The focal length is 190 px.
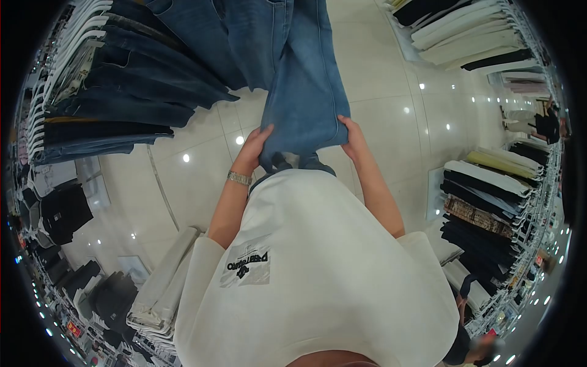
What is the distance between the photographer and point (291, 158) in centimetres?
147.3

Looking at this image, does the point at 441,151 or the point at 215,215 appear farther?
the point at 441,151

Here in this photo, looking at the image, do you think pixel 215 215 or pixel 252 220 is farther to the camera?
pixel 215 215

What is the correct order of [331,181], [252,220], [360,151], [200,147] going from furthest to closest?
[200,147] → [360,151] → [331,181] → [252,220]

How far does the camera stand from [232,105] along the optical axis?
1.347 m

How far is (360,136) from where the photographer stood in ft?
1.534

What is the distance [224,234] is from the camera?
408mm

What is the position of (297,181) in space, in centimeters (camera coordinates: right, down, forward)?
(1.0, 0.3, 39.1)

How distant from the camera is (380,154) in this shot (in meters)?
1.501

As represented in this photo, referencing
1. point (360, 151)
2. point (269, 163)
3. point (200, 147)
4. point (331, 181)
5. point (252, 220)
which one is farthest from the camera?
point (200, 147)

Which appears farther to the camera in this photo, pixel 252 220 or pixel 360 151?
pixel 360 151

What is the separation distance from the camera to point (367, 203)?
18.51 inches

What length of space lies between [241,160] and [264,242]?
0.867 feet

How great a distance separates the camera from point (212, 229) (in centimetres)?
41.1

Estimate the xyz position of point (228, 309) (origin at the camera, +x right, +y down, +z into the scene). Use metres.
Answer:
(-0.081, 0.165, 0.186)

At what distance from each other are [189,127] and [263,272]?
1.461m

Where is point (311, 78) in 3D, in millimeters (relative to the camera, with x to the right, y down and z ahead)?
(54, -297, 488)

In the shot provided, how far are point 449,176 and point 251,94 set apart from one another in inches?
75.74

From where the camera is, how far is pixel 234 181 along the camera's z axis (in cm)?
45.6

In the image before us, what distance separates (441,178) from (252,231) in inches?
71.81

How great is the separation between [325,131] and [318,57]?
0.763 ft

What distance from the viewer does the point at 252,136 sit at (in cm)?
48.0

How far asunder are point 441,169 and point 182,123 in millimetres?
2157
